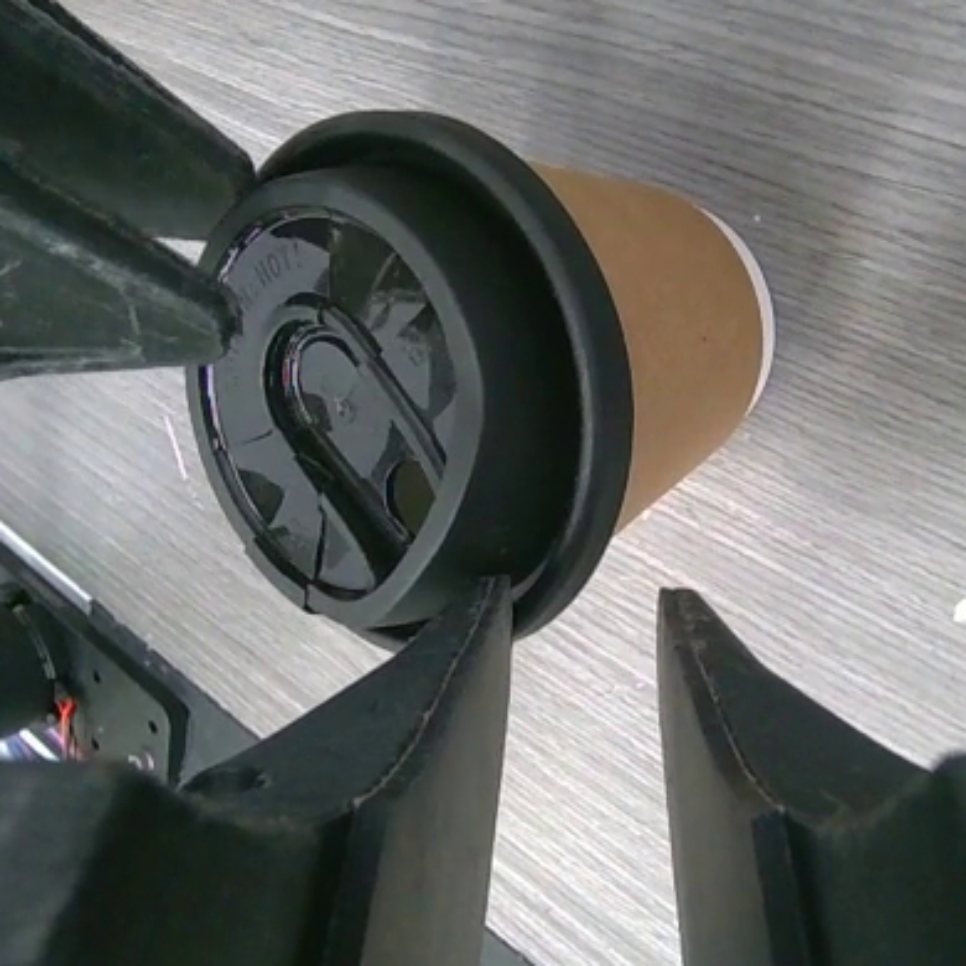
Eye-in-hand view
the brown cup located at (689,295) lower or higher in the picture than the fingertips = higher
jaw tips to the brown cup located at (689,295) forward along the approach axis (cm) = 5.9
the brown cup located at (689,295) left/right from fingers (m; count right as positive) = +0.019
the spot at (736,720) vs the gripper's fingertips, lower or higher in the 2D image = lower
